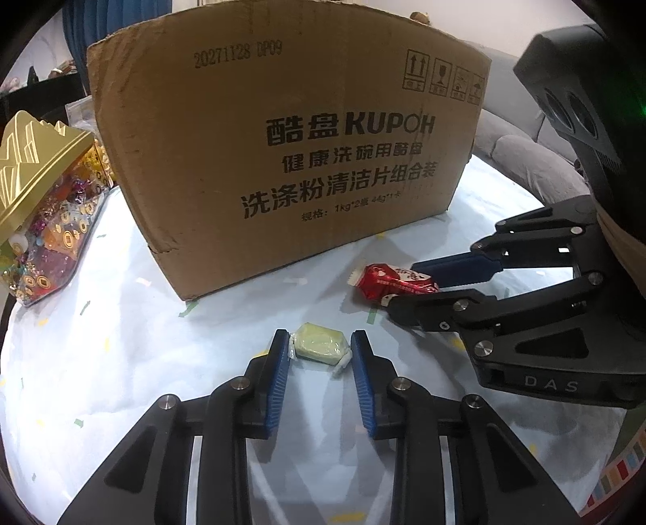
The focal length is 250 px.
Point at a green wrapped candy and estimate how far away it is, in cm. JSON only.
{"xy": [319, 344], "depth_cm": 11.8}
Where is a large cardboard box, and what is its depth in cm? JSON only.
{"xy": [283, 154], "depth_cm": 10.1}
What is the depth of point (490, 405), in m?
0.101
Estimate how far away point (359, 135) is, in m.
0.110
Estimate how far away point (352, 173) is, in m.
0.127
